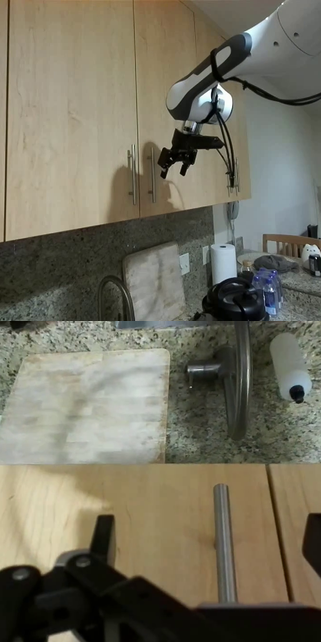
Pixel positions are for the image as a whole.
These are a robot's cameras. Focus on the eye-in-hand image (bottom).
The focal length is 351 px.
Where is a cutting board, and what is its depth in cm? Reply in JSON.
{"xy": [86, 408], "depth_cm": 79.0}
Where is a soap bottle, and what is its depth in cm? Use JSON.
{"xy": [289, 366], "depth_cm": 74.5}
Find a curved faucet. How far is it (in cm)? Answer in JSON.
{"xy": [242, 383], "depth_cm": 54.4}
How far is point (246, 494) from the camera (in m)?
0.30
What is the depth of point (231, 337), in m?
0.84
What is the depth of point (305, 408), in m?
0.80
